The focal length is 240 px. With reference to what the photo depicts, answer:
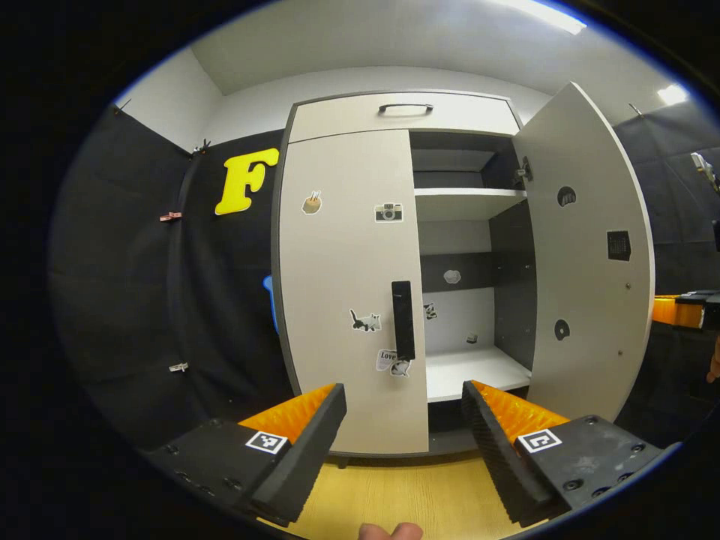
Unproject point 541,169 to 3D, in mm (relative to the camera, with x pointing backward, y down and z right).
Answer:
(-310, -216, 323)

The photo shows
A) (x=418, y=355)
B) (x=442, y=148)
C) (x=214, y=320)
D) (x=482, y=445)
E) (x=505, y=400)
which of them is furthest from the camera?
(x=214, y=320)

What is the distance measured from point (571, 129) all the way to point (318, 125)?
0.496 meters

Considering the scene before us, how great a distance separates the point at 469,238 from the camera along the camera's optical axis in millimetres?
677

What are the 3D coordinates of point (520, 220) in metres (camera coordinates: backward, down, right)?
(-0.445, -0.131, 0.357)

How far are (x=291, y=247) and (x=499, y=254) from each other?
0.541 metres

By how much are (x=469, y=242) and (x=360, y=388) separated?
1.839 ft

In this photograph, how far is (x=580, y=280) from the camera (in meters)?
0.248

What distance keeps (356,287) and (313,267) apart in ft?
0.289

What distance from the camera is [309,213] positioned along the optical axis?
0.428m

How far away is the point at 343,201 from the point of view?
0.420 meters

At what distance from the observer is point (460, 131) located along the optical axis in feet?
1.325

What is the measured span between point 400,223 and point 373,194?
0.261 ft

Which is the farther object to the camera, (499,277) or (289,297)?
(499,277)

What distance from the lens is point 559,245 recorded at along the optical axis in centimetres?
29.8

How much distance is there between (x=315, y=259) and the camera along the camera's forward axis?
1.386 ft

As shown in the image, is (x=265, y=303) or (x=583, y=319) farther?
(x=265, y=303)

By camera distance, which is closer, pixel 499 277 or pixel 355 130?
pixel 355 130

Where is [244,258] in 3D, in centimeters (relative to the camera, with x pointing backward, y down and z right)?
(-87.3, -5.2, -45.9)

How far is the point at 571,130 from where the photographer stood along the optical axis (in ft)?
0.630

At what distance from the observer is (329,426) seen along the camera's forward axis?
4.24 inches

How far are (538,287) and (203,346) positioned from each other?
3.956ft

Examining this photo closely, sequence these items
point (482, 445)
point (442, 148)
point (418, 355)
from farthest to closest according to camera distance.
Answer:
point (442, 148)
point (418, 355)
point (482, 445)
